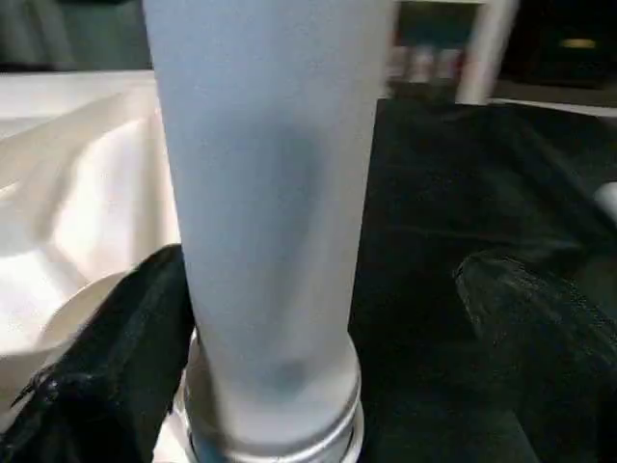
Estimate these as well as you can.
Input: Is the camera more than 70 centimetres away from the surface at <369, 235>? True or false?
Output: false
